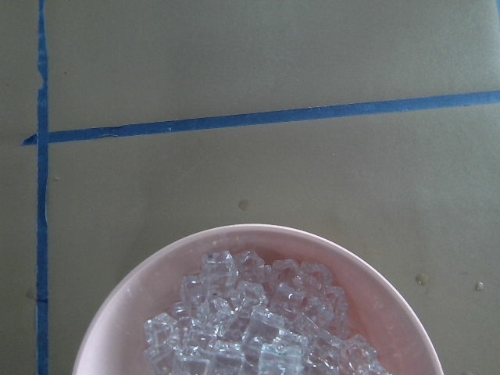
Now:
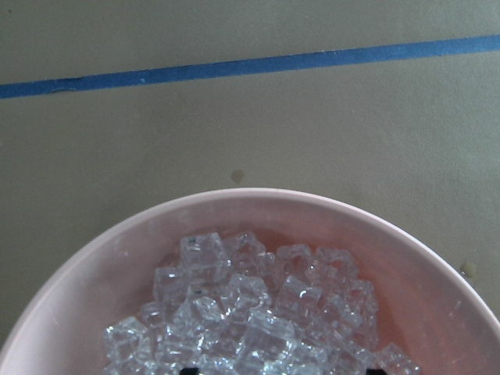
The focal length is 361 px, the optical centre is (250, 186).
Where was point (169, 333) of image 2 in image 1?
[194, 324]
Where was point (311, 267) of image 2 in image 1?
[297, 276]
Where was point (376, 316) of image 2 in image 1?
[346, 313]
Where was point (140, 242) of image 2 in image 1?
[176, 258]
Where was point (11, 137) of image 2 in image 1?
[66, 173]
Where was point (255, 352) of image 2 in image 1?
[255, 338]
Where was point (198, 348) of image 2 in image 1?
[215, 335]
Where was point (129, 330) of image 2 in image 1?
[163, 323]
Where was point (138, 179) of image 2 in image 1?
[166, 206]
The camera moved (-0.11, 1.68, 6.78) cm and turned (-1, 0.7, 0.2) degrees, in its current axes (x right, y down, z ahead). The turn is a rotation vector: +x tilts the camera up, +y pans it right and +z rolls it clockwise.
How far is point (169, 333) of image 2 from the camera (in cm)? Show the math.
Match in image 1: (194, 324)
Lens distortion: small
Corrected for the turn = (194, 324) rotated by (1, -0.7, -0.2) degrees = (190, 317)
Parallax in x = 190 - 169 = 21 px
Pixels from centre = 190 - 250 = -60 px
Depth = (focal length · move right - pixels from centre · move ahead) / parallax = (361 · (-0.11) - (-60) · 6.78) / 21 = (-39.71 - (-406.8)) / 21 = 367.09 / 21 = 17.5 cm
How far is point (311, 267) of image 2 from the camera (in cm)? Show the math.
Match in image 1: (297, 276)
Lens distortion: small
Corrected for the turn = (297, 276) rotated by (1, -0.7, -0.2) degrees = (293, 269)
Parallax in x = 293 - 311 = -18 px
Pixels from centre = 293 - 250 = 43 px
Depth = (focal length · move right - pixels from centre · move ahead) / parallax = (361 · (-0.11) - 43 · 6.78) / (-18) = (-39.71 - 291.54) / (-18) = -331.25 / (-18) = 18.4 cm
